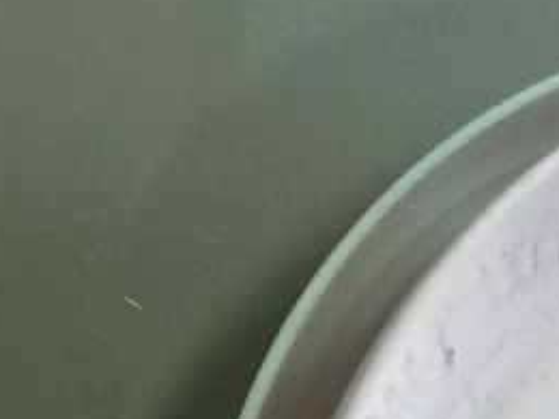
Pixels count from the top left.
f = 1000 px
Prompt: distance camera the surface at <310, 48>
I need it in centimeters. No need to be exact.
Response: 21 centimeters

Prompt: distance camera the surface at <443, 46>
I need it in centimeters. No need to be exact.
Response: 22 centimeters

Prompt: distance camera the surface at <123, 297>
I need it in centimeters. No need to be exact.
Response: 20 centimeters

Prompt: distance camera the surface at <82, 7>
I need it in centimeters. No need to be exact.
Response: 20 centimeters

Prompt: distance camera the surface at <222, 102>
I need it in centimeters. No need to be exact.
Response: 20 centimeters

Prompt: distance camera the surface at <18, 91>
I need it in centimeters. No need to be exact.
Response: 19 centimeters

